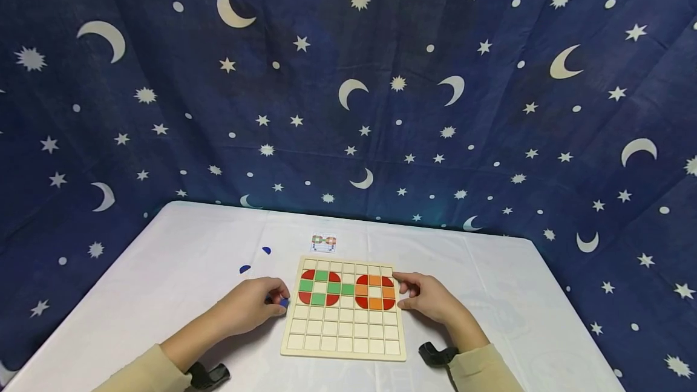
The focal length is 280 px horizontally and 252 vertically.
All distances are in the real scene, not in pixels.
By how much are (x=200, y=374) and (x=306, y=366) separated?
0.522 ft

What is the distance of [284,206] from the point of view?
772 millimetres

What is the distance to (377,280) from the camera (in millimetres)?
621

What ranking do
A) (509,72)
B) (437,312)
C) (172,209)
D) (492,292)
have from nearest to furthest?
(437,312) → (509,72) → (492,292) → (172,209)

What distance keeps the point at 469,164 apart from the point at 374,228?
303mm

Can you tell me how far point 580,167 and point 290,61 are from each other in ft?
2.24

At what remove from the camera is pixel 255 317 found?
17.78 inches

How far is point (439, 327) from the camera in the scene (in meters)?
0.56

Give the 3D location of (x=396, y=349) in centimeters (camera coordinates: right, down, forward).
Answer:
(8.8, 31.2, 51.0)

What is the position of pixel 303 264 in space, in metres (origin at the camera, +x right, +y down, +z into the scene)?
(-0.099, 0.168, 0.629)

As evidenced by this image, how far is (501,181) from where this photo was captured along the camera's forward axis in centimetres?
72.5

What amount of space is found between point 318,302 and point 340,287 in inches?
2.22

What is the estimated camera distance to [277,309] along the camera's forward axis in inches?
20.10

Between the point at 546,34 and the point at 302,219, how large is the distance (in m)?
0.68

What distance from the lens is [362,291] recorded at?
594 mm

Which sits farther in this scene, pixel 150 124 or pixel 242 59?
pixel 150 124

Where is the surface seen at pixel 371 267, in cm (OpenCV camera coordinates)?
(5.4, 18.4, 65.0)

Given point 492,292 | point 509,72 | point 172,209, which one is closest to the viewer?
point 509,72

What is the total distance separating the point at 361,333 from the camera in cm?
52.7

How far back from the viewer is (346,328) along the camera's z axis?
0.53m

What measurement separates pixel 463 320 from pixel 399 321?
0.425 feet

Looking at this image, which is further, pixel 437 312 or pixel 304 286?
pixel 304 286

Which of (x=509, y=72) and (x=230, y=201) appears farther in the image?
(x=230, y=201)
